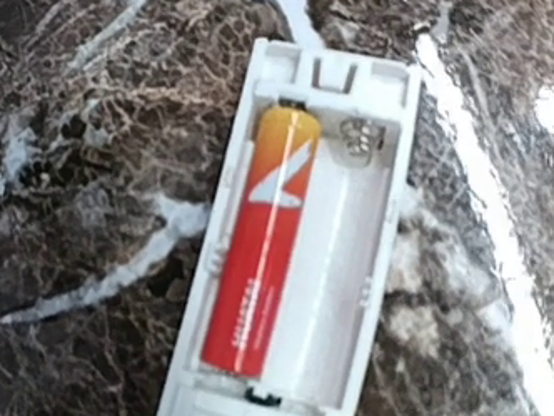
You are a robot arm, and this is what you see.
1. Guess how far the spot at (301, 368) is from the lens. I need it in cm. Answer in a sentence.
From where the picture was taken, the spot at (301, 368) is about 8.5 centimetres away.
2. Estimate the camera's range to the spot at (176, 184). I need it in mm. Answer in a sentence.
The distance from the camera to the spot at (176, 184) is 114 millimetres.
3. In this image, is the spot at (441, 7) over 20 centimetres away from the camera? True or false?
False.
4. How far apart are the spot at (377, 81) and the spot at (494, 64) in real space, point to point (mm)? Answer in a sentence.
Measured in 3D, the distance from the spot at (377, 81) to the spot at (494, 64) is 35 millimetres.
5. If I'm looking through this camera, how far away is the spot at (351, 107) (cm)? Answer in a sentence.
Relative to the camera, the spot at (351, 107) sits at a depth of 9.4 centimetres.
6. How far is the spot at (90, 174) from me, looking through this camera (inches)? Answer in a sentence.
From where the picture was taken, the spot at (90, 174) is about 4.6 inches away.
